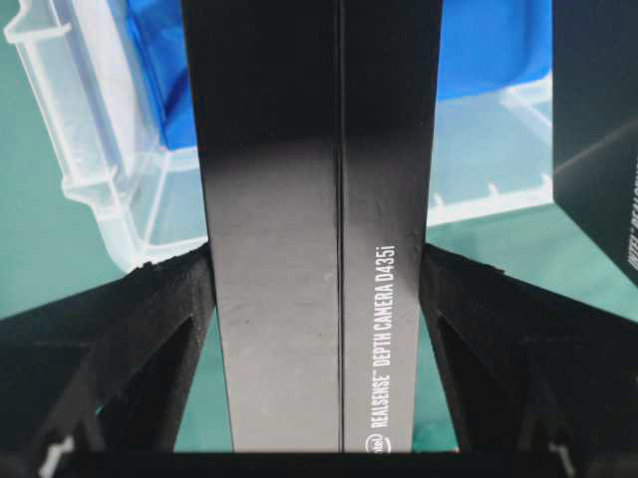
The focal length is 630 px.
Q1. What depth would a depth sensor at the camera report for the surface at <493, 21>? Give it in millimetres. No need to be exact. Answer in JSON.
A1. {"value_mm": 419}

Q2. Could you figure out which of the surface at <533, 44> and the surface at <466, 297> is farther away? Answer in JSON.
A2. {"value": "surface at <533, 44>"}

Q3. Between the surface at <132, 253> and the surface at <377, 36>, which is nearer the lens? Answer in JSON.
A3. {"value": "surface at <377, 36>"}

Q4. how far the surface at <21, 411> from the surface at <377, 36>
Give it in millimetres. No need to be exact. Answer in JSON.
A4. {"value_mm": 93}

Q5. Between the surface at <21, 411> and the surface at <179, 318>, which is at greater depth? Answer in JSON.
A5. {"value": "surface at <179, 318>"}

